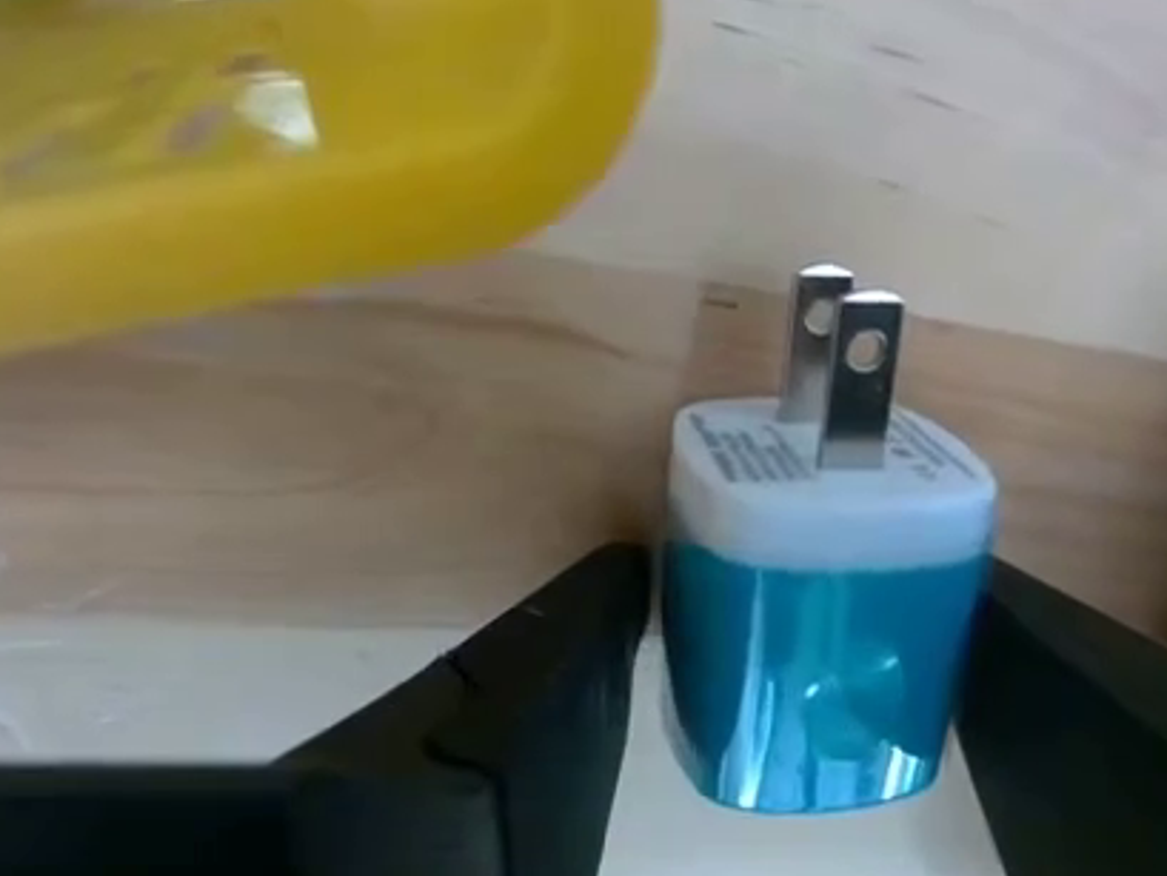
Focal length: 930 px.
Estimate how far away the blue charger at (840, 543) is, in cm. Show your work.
Real span ≈ 3.1 cm
Edge pixels: (666, 528), (990, 556)
Span in the image = √((990 - 666)² + (556 - 528)²) = 325 px
Distance = focal length · real span / span in the image = 930 · 3.1 / 325 = 8.9 cm
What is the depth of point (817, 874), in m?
0.129
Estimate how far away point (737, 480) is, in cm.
8.5
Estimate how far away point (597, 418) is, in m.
0.099
